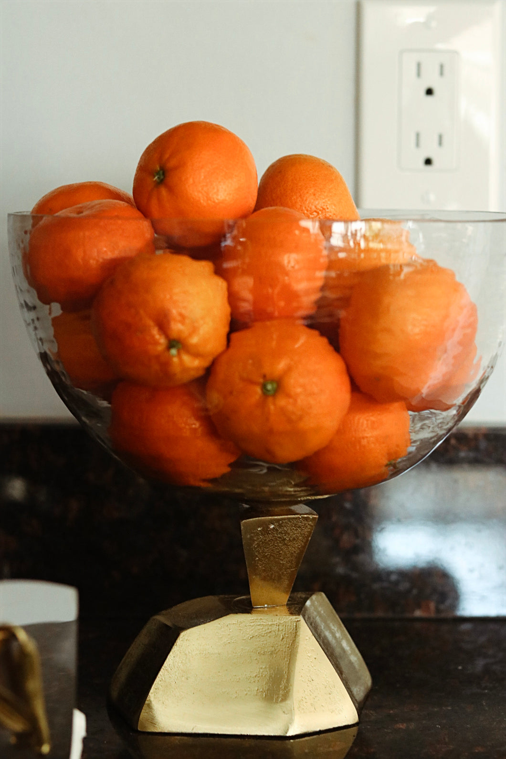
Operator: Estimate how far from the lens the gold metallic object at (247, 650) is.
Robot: 59.0 cm
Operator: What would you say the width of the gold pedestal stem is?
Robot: 3.3 cm
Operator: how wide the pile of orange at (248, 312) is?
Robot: 21.6 cm
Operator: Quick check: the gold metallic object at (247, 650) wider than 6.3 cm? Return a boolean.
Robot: true
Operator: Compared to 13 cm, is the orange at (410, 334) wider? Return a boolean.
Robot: false
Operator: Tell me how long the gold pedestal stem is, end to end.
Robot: 5.4 cm
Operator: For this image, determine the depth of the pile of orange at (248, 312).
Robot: 53.9 cm
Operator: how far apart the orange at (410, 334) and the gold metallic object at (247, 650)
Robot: 18.2 cm
